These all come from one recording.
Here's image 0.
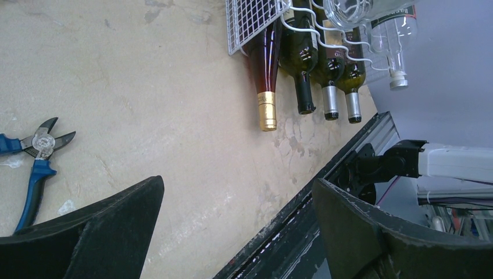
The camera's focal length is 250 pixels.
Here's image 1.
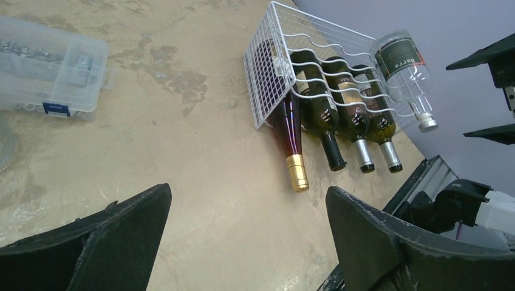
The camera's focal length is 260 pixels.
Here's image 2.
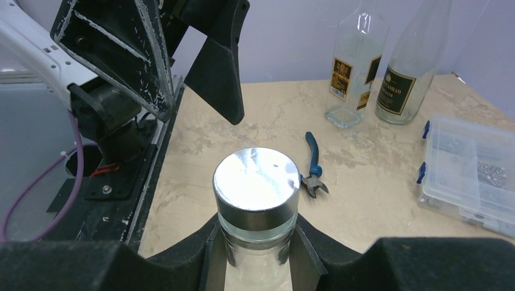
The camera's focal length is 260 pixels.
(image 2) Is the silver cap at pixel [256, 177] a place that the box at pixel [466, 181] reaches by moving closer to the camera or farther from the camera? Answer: Closer.
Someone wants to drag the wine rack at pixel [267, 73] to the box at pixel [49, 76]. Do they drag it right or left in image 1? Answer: Left.
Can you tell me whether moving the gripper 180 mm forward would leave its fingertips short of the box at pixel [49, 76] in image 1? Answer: Yes.
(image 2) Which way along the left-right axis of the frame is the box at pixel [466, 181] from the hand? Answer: Right.
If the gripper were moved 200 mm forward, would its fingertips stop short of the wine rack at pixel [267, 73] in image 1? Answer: Yes.
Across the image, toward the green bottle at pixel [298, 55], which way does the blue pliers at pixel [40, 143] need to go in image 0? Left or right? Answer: Right.
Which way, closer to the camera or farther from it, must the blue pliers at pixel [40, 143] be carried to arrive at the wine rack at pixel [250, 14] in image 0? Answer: Farther.
